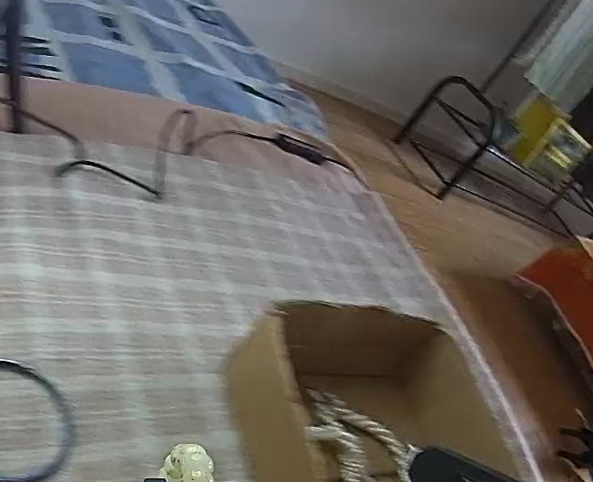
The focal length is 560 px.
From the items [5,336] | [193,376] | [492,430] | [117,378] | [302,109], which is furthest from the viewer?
[302,109]

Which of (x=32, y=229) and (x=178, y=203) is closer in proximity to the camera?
(x=32, y=229)

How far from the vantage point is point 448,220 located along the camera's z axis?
1865 mm

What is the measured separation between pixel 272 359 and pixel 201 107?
1.289ft

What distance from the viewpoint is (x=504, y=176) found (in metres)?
2.694

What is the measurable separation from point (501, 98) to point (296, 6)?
0.923 meters

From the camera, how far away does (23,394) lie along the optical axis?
0.249m

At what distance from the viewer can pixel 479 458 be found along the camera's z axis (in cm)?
36.0

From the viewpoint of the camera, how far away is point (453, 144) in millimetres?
2467

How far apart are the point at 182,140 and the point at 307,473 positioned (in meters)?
0.367

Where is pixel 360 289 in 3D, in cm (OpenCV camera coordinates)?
(5.8, 4.3, 50.7)

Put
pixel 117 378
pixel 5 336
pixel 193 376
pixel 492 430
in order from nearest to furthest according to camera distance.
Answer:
1. pixel 5 336
2. pixel 117 378
3. pixel 193 376
4. pixel 492 430

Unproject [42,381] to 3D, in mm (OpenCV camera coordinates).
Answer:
(-132, 71, 262)

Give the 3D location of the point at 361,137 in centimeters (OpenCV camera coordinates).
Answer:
(23.4, -36.7, 195.0)

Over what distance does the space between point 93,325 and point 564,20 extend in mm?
1984

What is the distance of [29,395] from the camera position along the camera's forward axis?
0.251 m

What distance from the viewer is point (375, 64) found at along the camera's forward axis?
6.920 feet

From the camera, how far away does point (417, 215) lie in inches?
67.00

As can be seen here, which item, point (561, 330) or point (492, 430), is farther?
point (561, 330)

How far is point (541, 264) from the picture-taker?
1.704 meters

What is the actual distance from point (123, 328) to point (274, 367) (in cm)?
10.1

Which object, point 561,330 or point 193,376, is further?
point 561,330

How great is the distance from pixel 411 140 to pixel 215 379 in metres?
1.913
